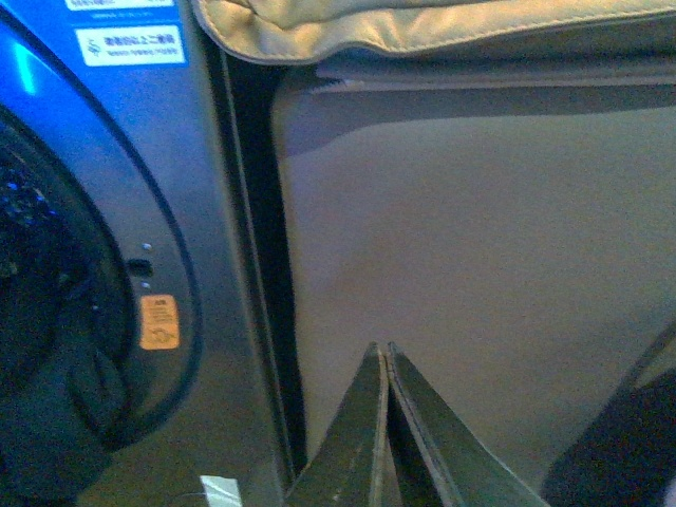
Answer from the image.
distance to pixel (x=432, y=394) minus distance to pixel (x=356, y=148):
-18.3cm
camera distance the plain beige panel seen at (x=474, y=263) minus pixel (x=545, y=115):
5.1cm
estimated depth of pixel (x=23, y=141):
26.8cm
